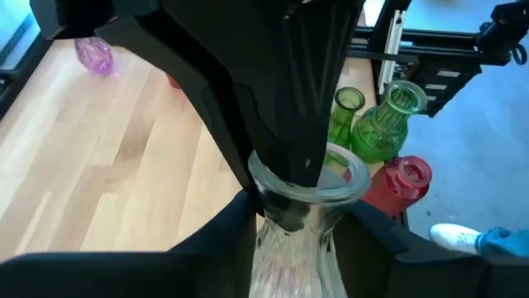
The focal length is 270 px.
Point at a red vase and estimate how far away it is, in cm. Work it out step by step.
Pixel: (405, 182)
Edge pixels: (381, 168), (415, 202)
Size in pixels = √((415 - 381)² + (202 - 168)²) = 48 px
True size ≈ 5.0 cm
Distance from the camera = focal length × true size / size in pixels = 270 × 5.0 / 48 = 28.1 cm
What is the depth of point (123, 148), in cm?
47.8
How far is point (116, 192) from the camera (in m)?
0.440
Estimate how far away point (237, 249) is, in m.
0.061
